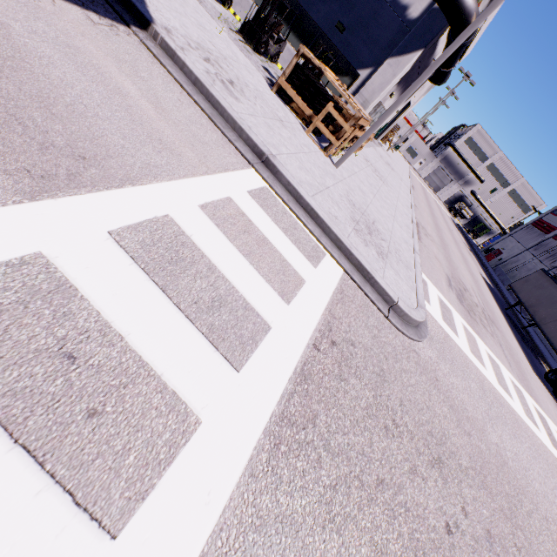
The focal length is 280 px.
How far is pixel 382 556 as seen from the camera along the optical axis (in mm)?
2689

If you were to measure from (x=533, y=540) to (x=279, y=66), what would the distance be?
19306 millimetres

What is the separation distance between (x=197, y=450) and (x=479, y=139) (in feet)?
279

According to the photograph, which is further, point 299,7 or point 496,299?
point 496,299

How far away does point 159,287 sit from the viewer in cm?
273

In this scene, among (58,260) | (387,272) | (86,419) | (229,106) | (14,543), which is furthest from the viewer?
(387,272)

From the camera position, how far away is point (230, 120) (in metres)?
5.96

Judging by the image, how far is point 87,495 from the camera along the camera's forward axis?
1.63 meters

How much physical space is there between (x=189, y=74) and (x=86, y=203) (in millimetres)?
4796

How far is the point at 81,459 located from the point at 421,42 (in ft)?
58.4

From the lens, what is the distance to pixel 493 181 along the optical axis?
218 feet

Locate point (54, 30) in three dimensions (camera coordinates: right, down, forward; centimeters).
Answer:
(-316, -349, 392)

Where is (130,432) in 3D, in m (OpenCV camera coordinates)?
(-1.02, 1.07, 1.93)

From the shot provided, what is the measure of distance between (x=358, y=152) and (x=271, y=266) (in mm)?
14341

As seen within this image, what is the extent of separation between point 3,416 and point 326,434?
2748 mm

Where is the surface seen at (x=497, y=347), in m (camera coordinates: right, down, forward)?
(9.62, 3.04, 12.24)

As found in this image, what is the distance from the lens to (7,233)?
2.12 m

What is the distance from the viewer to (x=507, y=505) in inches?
193

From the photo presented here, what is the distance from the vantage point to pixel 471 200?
6975cm

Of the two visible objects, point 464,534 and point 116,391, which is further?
point 464,534

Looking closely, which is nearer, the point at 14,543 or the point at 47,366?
the point at 14,543

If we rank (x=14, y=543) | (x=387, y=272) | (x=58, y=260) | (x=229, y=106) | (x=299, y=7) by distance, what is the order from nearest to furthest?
(x=14, y=543)
(x=58, y=260)
(x=229, y=106)
(x=387, y=272)
(x=299, y=7)

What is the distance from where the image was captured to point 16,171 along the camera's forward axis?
2438 mm
